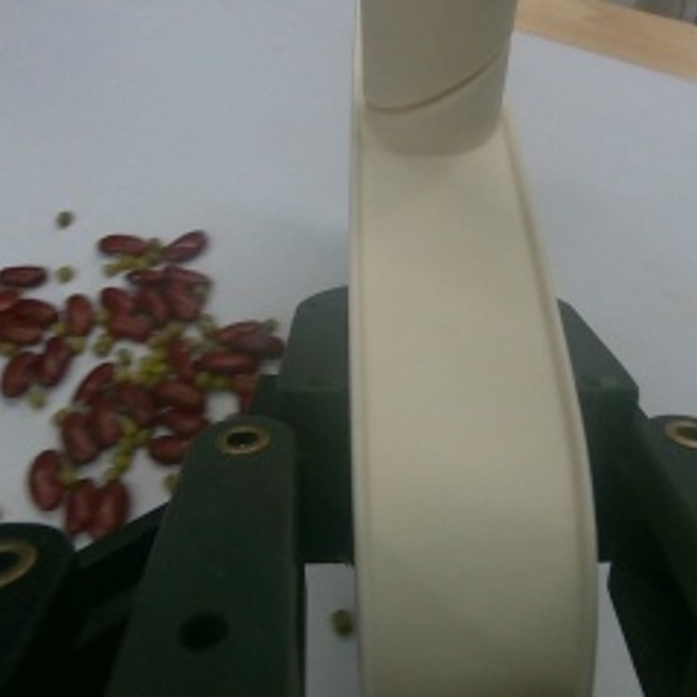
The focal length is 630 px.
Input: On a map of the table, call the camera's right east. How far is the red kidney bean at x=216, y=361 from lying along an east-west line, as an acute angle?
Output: 2°
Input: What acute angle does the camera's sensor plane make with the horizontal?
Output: 37°
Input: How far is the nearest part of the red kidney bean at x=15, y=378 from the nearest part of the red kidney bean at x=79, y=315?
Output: 1.2 cm
